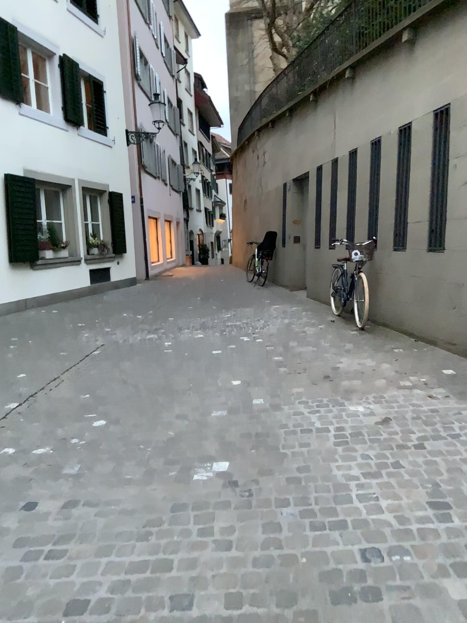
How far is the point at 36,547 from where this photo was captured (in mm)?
2211

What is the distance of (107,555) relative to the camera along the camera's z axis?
213 cm

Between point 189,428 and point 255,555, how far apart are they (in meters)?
1.45

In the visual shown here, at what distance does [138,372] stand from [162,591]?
311cm

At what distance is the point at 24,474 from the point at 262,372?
2.28 meters

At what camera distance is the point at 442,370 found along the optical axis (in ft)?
13.8

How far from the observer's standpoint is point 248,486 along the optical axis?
2.61 metres

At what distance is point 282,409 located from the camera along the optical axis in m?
3.70

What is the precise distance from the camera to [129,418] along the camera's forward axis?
371cm

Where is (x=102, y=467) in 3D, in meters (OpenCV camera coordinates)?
(-0.74, 0.92, 2.94)

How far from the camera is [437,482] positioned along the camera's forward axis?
2512 mm

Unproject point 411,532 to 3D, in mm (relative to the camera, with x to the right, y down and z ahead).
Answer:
(735, 940, 2129)

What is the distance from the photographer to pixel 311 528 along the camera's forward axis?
2.21 m

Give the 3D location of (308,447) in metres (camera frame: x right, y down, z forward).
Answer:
(0.45, 0.84, 3.02)

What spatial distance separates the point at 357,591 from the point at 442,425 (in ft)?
5.23

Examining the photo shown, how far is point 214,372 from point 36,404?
154 cm

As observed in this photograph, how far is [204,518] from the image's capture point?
2350 millimetres
